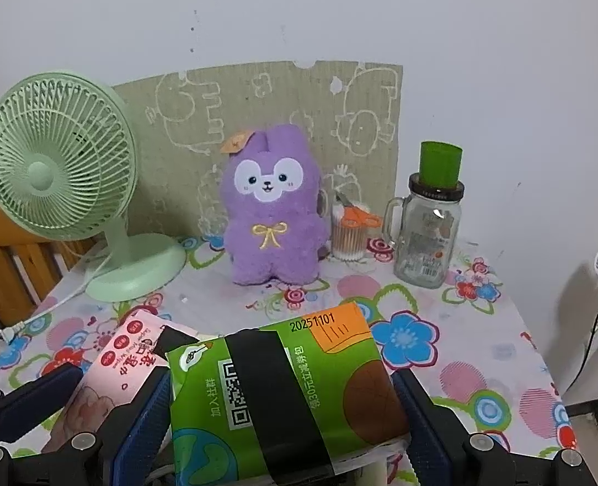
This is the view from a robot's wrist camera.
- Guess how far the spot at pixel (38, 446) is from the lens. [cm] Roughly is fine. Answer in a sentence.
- From the lens, the spot at pixel (38, 446) is about 22 centimeters away.
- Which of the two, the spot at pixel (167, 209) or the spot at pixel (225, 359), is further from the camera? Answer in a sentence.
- Of the spot at pixel (167, 209) and the spot at pixel (225, 359), the camera is farther from the spot at pixel (167, 209).
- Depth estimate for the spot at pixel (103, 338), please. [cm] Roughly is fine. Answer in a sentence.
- Along the camera's viewing axis, the spot at pixel (103, 338) is 36 centimeters out.
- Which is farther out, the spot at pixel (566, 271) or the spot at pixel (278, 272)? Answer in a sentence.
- Ranking the spot at pixel (566, 271) and the spot at pixel (278, 272) by depth, the farther comes out as the spot at pixel (566, 271).
